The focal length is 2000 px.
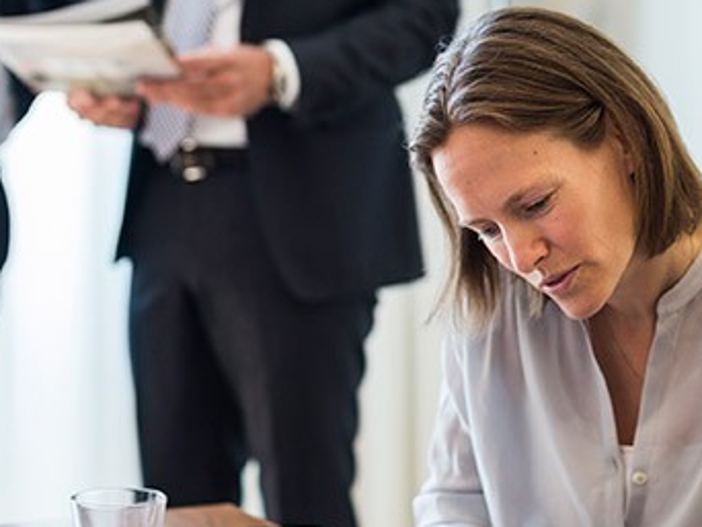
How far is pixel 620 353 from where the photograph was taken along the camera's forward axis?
6.80 ft

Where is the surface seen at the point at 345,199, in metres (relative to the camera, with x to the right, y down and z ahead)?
(-0.01, -0.10, 3.29)

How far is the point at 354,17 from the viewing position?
3.28 meters

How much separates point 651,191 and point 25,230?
94.0 inches

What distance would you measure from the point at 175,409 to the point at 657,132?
1.55 meters

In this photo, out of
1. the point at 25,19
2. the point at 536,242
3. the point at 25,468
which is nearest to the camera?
the point at 536,242

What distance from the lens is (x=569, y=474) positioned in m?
2.03

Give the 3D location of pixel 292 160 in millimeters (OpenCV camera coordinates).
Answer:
(-94, -166, 3250)

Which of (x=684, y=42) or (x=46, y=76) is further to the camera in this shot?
(x=684, y=42)

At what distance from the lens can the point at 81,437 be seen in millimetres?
4215

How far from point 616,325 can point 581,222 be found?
0.19 m

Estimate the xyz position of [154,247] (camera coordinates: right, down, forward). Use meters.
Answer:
(-0.32, -0.03, 3.32)

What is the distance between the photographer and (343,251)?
329 cm

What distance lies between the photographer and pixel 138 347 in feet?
11.0

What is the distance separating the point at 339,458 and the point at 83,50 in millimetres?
802

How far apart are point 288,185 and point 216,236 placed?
0.47 ft

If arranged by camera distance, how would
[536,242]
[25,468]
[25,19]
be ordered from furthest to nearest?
[25,468] > [25,19] > [536,242]

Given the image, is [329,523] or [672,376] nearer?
[672,376]

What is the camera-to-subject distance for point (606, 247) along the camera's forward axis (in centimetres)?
195

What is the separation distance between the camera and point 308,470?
3294 mm

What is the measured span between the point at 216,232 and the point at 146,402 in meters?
0.33

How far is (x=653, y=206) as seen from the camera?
1975 mm
